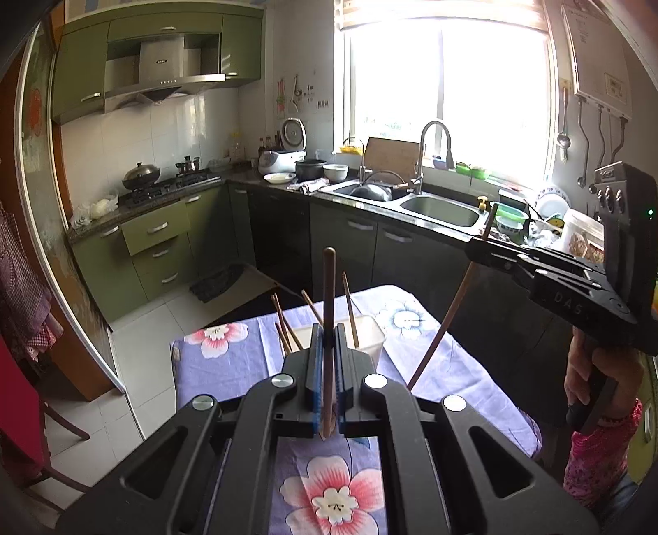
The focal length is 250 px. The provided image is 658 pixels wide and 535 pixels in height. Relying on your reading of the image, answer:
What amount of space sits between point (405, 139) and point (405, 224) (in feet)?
2.788

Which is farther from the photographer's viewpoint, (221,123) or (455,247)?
(221,123)

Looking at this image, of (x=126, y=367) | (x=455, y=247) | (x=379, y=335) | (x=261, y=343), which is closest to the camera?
(x=379, y=335)

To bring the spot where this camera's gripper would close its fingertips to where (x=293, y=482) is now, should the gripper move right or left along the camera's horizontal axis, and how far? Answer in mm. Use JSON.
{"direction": "left", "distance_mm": 50}

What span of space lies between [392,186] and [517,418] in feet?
3.925

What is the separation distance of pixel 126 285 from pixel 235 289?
2.850 ft

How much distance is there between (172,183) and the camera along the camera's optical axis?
65.43 inches

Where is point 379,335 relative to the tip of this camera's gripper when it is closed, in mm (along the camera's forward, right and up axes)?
(219, 76, -59)

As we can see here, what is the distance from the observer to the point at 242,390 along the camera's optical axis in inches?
16.61

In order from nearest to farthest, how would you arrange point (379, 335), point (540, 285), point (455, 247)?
1. point (540, 285)
2. point (379, 335)
3. point (455, 247)

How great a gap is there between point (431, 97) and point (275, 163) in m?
1.083

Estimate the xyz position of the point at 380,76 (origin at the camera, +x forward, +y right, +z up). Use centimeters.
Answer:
(130.1, 35.8, 129.1)

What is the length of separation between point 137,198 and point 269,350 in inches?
66.22

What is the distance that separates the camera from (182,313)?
1606 mm

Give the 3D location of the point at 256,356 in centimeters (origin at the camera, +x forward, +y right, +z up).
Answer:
(49.6, -14.8, -18.0)

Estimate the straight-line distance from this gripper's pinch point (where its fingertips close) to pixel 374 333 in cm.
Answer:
24.4

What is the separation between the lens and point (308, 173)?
1449mm

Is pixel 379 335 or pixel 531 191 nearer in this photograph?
pixel 379 335

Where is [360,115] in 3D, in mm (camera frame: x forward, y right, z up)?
(1548, 241, 1094)

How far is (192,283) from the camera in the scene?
1.844 m

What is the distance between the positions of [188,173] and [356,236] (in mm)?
1484

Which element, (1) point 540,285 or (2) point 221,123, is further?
(2) point 221,123

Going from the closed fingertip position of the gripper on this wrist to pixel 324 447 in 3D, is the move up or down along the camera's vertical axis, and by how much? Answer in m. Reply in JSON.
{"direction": "down", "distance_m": 0.250}

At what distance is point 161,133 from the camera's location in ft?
5.127

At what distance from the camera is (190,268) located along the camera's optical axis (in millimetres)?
1765

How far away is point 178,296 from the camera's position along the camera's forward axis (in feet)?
5.792

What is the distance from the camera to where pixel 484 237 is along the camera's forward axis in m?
0.171
